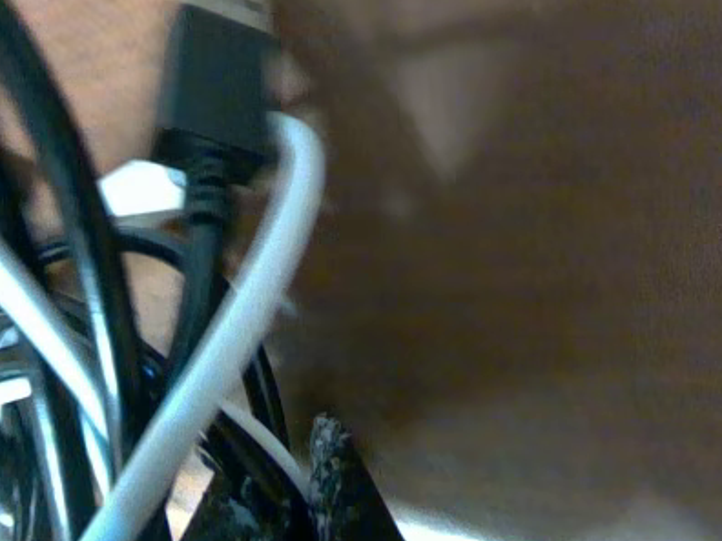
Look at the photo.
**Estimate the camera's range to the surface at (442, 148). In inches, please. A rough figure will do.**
3

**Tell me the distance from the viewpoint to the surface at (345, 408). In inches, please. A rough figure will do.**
4

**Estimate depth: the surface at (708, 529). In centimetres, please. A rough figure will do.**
8

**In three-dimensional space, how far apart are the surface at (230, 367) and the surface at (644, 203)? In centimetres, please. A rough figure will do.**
5

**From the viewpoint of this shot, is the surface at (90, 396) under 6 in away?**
yes

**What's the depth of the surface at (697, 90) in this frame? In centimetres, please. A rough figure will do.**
7

